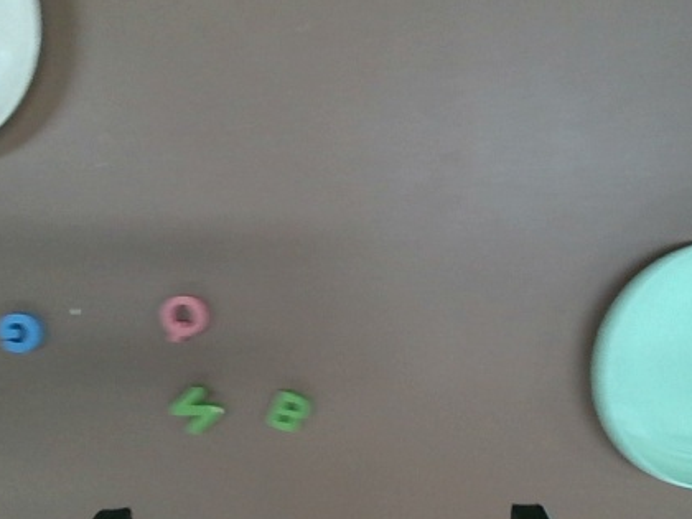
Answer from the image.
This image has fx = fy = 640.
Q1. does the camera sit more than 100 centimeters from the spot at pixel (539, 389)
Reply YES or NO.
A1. NO.

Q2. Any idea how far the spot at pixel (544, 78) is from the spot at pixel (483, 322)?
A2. 18.9 centimeters.

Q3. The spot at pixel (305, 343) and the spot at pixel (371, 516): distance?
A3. 15.5 centimeters.

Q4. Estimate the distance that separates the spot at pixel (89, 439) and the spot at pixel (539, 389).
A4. 36.5 centimeters.

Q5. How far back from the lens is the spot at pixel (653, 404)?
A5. 49.0 centimeters.

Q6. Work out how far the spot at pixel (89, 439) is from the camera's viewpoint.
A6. 51.6 centimeters.

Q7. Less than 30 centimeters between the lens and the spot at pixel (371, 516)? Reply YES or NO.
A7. NO.

